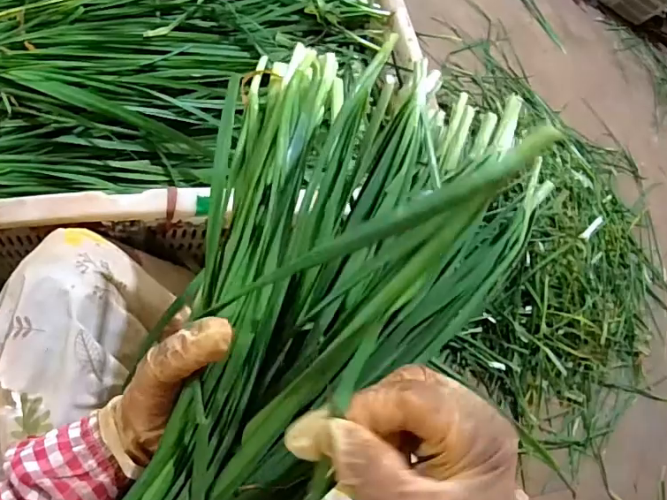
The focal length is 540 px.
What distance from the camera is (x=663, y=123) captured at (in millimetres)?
1498

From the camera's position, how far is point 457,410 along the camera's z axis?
0.204 metres

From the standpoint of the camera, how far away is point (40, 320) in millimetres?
348

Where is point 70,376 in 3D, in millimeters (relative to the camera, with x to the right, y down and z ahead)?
(-185, 86, 344)

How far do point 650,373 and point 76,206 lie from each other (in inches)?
48.94

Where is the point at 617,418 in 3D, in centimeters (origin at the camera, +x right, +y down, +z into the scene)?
(64.3, 32.5, 104.0)

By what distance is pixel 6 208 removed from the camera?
416mm

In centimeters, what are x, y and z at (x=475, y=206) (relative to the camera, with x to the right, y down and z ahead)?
(5.5, -1.8, 20.4)

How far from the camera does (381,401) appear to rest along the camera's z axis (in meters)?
0.206

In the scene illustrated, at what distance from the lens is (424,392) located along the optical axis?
0.208 metres

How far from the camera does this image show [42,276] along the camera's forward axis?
35.7 centimetres

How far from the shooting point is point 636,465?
3.397ft

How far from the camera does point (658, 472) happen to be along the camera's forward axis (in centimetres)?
105.7
